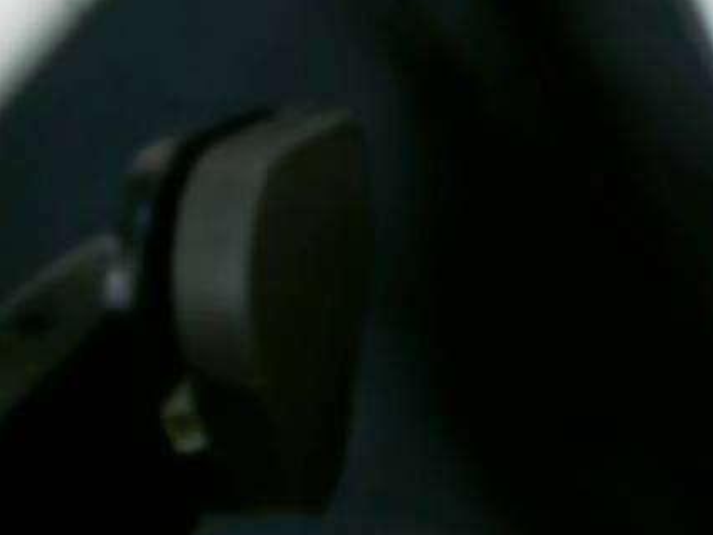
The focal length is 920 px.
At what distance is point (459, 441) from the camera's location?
14.5 centimetres

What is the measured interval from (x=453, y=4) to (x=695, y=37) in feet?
0.112

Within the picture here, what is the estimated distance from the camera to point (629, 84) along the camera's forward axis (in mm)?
113

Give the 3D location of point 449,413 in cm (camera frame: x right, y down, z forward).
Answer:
(1.5, 2.3, 14.5)

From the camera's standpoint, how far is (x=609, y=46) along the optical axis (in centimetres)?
11.6

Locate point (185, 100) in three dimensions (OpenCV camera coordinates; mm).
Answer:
(-32, -34, 201)

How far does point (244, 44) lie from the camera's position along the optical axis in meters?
0.186

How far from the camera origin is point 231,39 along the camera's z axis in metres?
0.189

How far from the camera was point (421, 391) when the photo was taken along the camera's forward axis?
149 mm

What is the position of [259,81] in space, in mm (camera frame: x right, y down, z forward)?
(-16, -34, 181)

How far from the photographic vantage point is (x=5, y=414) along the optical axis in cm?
7.2

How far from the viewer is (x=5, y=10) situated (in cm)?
23.7

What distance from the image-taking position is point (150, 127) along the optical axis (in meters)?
0.210

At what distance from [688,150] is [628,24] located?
0.069 feet
